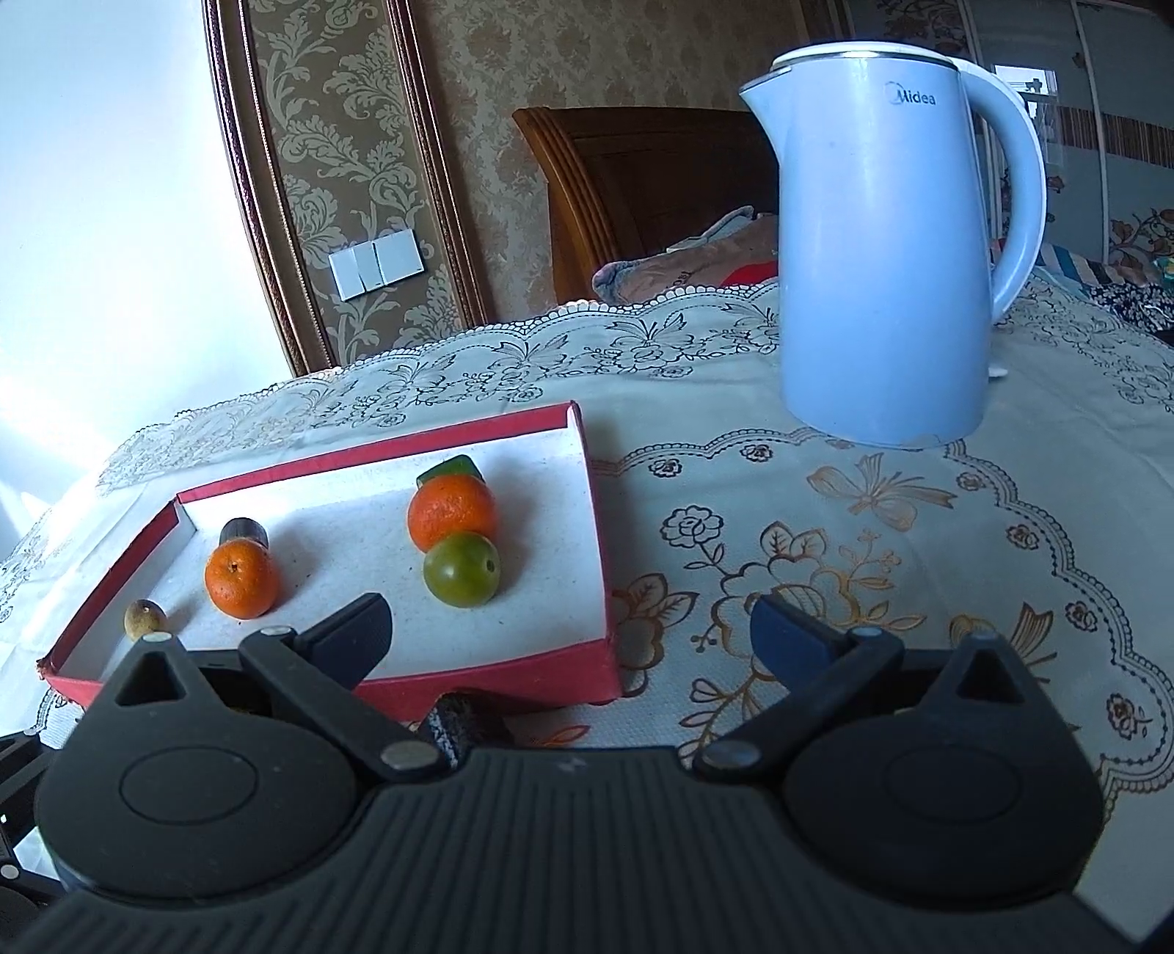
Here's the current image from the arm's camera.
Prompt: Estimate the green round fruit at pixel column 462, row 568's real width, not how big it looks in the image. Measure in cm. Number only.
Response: 3.4

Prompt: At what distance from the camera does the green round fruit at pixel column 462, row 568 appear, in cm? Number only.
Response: 22.2

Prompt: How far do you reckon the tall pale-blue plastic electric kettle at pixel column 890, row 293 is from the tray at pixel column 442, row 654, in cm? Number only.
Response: 28.5

